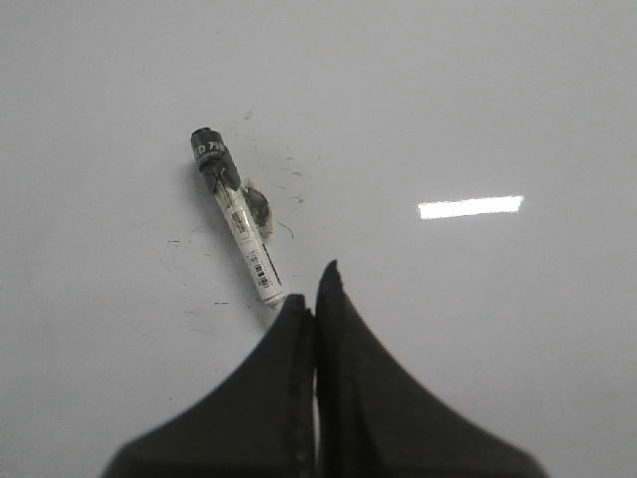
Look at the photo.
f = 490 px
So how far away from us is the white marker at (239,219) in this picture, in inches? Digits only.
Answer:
11.7
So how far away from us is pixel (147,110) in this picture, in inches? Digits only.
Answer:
13.0
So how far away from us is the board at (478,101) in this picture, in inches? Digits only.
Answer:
12.9
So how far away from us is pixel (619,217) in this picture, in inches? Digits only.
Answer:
12.5
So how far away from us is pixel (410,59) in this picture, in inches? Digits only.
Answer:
13.0
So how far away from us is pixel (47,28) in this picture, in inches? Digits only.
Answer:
13.2
